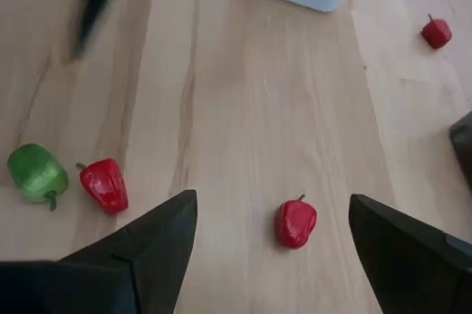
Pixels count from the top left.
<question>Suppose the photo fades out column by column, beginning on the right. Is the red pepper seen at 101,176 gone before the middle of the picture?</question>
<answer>no</answer>
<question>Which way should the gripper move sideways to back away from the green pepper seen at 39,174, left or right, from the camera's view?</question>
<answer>right</answer>
